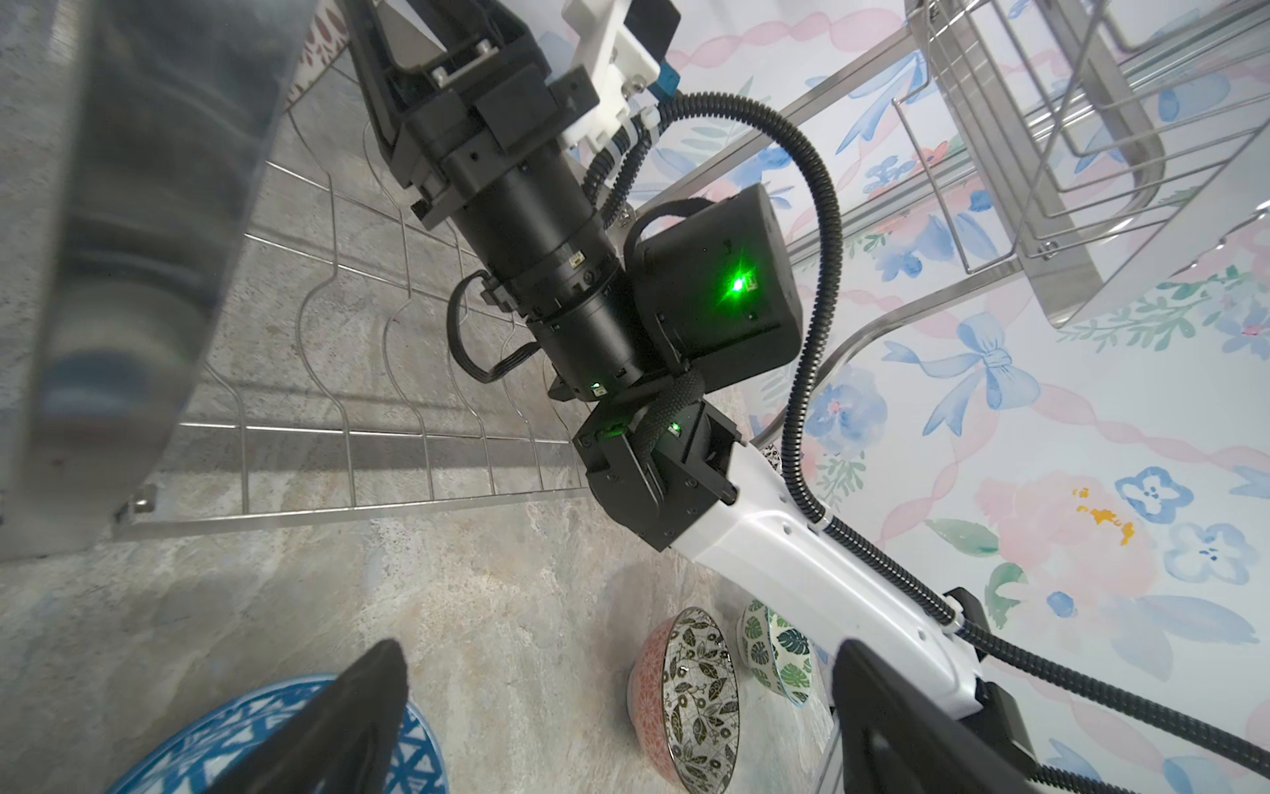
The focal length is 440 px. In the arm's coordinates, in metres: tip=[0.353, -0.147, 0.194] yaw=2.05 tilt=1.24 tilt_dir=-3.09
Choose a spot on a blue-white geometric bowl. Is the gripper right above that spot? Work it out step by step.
Blue-white geometric bowl: at (249, 718)
Going straight down, the gripper lands at: (287, 694)
Gap right in the picture ≈ -0.024 m
Gap up in the picture ≈ -0.008 m
Picture right, in the arm's axes = (cos(yaw), sin(yaw)) = (cos(2.05), sin(2.05)) = (-0.461, 0.887)
Picture up, in the arm's axes = (-sin(yaw), cos(yaw)) = (-0.887, -0.461)
Move = gap right * picture right + gap up * picture up = -0.024 * (-0.461, 0.887) + (-0.008) * (-0.887, -0.461) = (0.018, -0.018) m
New position = tip + move = (0.353, -0.147) + (0.018, -0.018) = (0.371, -0.165) m
Length of the move = sqrt(0.018^2 + (-0.018)^2) = 0.025 m
Lined up (within 0.02 m)? 0.025 >= 0.02, so no
